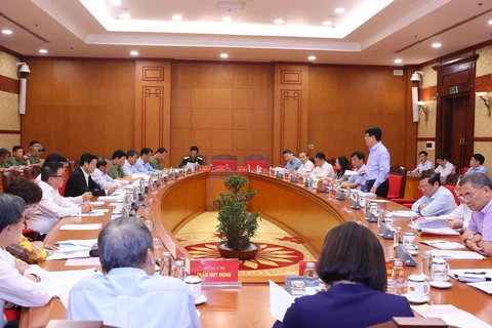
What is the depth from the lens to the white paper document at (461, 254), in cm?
267.8
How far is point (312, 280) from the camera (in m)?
1.922
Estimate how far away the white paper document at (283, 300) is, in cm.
172.3
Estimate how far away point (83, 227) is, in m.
3.424
